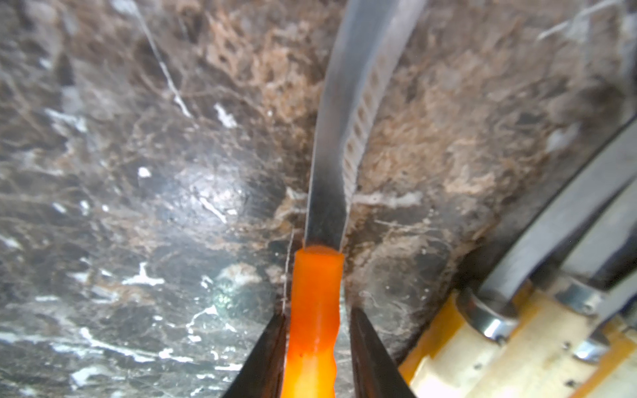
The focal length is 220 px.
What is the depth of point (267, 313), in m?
0.093
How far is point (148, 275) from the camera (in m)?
0.082
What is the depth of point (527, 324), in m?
0.074
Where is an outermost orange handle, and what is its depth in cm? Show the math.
Position in the image: (308, 357)
Opposite edges: (290, 321), (339, 324)
Size in the image = √((339 - 290)² + (324 - 321)²) = 49 px
Physical size ≈ 1.6 cm
Distance = focal length × physical size / size in the image = 220 × 1.6 / 49 = 7.2 cm
